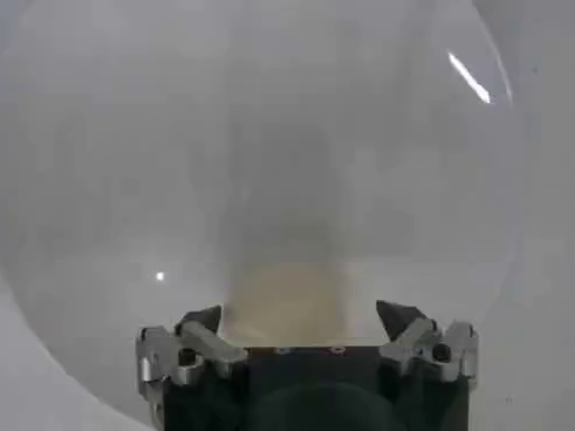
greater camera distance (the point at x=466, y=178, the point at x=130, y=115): the point at x=466, y=178
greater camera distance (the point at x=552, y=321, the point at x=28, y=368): the point at x=552, y=321
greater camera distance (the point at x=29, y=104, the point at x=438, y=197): the point at x=438, y=197
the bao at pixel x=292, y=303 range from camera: 24.5 centimeters
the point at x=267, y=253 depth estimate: 23.9 centimeters
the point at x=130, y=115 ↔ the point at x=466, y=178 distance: 21.1 centimeters
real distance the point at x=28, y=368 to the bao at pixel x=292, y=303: 16.4 centimeters
